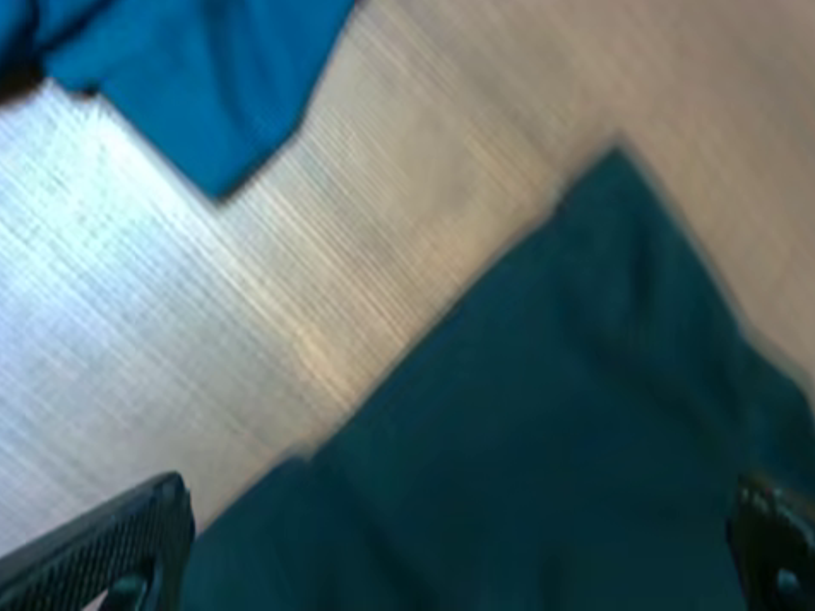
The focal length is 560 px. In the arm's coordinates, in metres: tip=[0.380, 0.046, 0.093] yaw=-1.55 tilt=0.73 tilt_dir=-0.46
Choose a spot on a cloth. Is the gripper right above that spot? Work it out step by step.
Cloth: at (202, 62)
Going straight down, the gripper lands at: (342, 450)
Gap right in the picture ≈ -0.054 m
Gap up in the picture ≈ 0.126 m
Picture right, in the arm's axes = (cos(yaw), sin(yaw)) = (cos(-1.55), sin(-1.55)) = (0.021, -1.000)
Picture up, in the arm's axes = (-sin(yaw), cos(yaw)) = (1.000, 0.021)
Move = gap right × picture right + gap up × picture up = -0.054 × (0.021, -1.000) + 0.126 × (1.000, 0.021) = (0.125, 0.057) m
New position = tip + move = (0.380, 0.046) + (0.125, 0.057) = (0.505, 0.103) m
Distance to move = √(0.125² + 0.057²) = 0.137 m
Lined up (within 0.02 m)? 0.137 ≥ 0.02, so no
